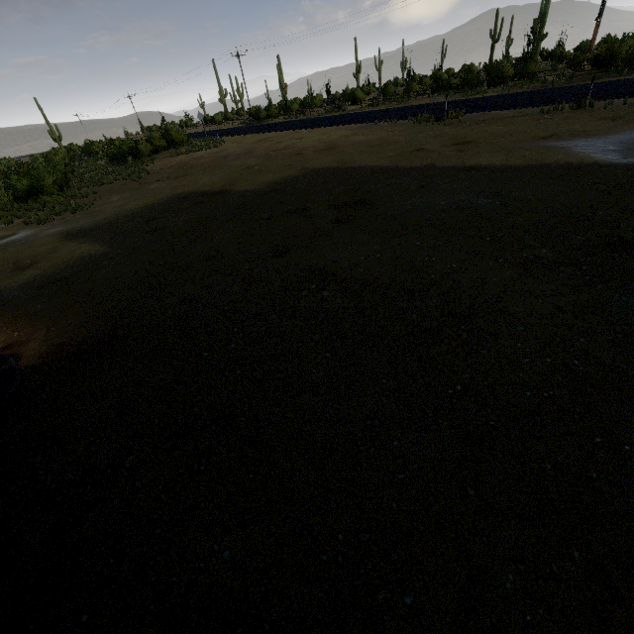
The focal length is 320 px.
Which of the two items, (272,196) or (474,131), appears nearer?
(272,196)

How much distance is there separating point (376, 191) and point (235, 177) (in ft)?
28.4

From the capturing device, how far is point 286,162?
1600 centimetres

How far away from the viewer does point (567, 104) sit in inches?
594

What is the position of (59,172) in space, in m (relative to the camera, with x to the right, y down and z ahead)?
(-18.56, -10.41, 22.89)

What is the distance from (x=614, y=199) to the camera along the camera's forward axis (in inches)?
247

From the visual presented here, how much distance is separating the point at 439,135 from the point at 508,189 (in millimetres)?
8903

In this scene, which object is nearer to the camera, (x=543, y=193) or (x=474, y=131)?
(x=543, y=193)

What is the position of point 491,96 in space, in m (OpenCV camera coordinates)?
(12.54, -15.81, 22.73)

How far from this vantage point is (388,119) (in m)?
21.5

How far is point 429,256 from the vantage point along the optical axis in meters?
5.67

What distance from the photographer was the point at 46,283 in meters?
7.90

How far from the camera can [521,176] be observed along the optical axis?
8.36m

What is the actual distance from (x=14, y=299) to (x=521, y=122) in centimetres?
1886

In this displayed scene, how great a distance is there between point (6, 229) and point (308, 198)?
15592 mm

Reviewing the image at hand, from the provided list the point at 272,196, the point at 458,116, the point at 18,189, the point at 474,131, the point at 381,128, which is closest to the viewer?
the point at 272,196

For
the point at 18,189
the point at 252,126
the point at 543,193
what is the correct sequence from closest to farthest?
1. the point at 543,193
2. the point at 18,189
3. the point at 252,126

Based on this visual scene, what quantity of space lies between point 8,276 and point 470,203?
41.2 ft

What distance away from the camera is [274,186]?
12266 mm

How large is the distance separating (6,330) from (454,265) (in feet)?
27.2

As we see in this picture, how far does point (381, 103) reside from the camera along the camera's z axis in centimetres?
3247

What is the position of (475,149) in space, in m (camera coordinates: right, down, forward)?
(5.83, -6.15, 11.62)

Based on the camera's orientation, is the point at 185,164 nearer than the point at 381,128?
No
